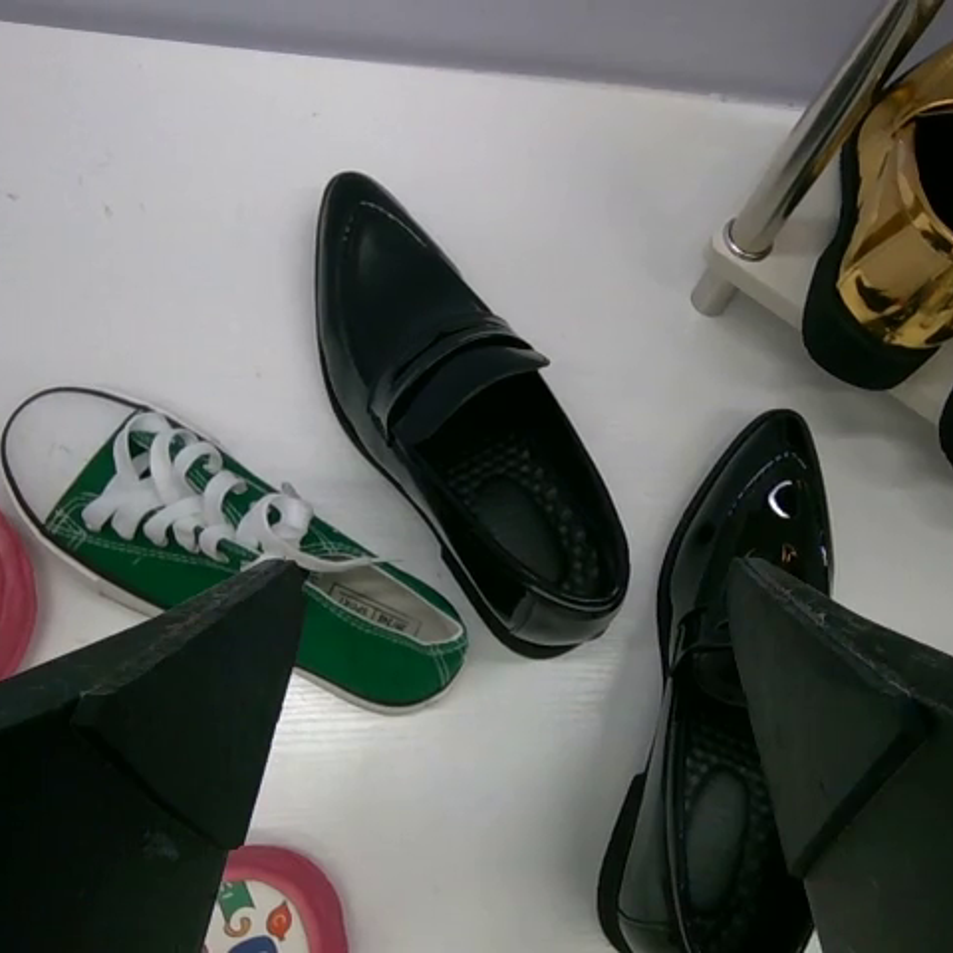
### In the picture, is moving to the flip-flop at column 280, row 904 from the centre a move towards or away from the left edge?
towards

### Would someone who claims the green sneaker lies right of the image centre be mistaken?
yes

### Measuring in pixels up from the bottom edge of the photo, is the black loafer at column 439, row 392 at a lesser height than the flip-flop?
no

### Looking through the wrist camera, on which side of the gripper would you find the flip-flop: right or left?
left

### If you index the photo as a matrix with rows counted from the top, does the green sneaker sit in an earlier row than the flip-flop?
yes

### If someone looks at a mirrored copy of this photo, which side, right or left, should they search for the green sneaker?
right

